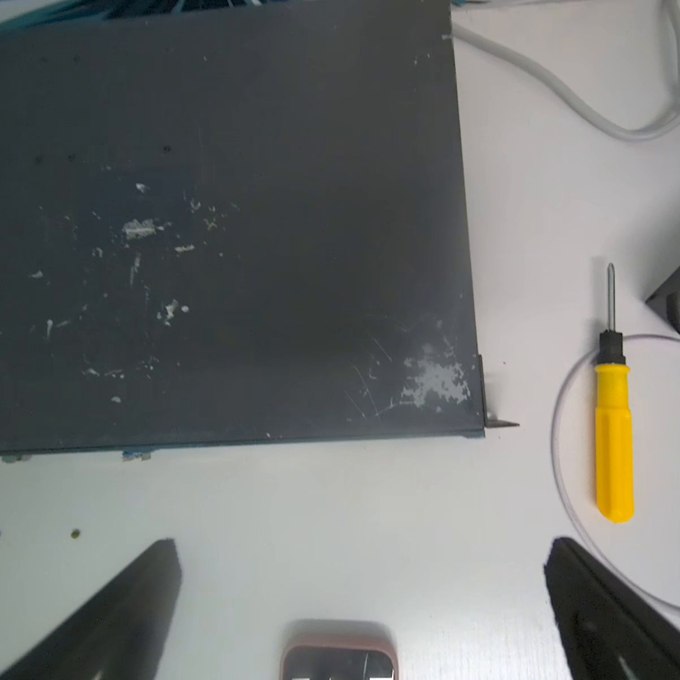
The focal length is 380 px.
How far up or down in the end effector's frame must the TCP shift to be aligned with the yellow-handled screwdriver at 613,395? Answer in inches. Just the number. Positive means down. 2.1
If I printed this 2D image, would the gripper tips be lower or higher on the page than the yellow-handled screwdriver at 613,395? Lower
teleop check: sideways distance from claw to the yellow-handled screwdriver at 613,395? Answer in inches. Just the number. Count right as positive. 6.4
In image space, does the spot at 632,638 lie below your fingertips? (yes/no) Yes
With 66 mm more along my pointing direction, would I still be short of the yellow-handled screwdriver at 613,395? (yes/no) Yes
